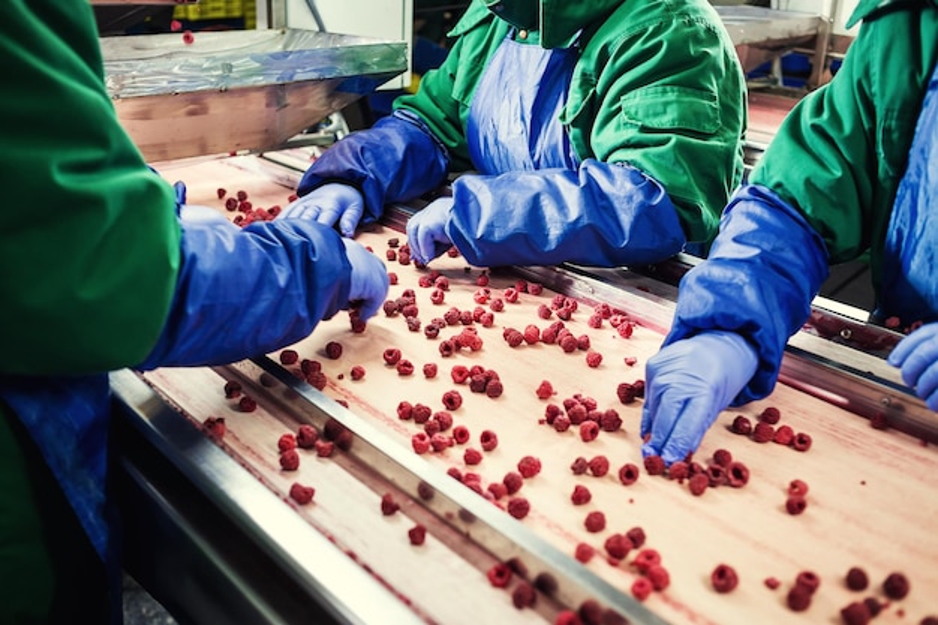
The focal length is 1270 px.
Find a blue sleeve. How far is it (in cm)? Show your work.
Location: (564, 216)
Opposite edges: (450, 219), (678, 219)
Span in the image = 678 - 450 = 228 px
Actual span: about 32.8 cm
Depth = focal length * actual span / span in the image = 1270 * 32.8 / 228 = 182.7 cm
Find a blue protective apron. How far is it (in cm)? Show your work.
Location: (522, 110)
Opposite edges: (507, 171), (537, 45)
Span in the image = sqrt((537 - 507)^2 + (171 - 45)^2) = 130 px
Actual span: about 21.2 cm
Depth = focal length * actual span / span in the image = 1270 * 21.2 / 130 = 207.1 cm
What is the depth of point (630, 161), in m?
1.841
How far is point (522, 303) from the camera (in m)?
1.805
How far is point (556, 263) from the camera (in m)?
1.872
